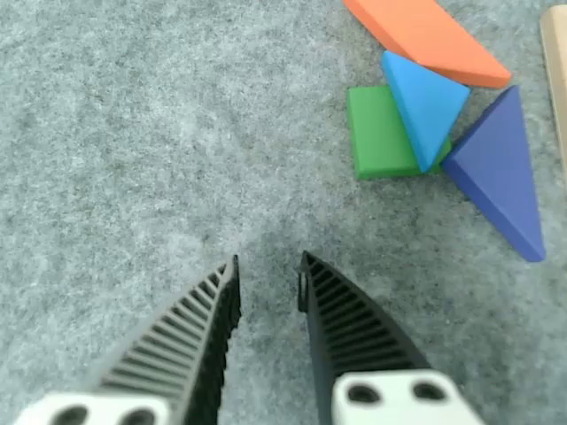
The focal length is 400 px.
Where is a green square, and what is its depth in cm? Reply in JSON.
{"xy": [376, 133], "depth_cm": 14.3}
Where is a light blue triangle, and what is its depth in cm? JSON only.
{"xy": [424, 98], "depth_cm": 13.7}
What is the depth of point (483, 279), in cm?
14.0
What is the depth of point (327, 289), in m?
0.116
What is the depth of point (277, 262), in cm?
14.5
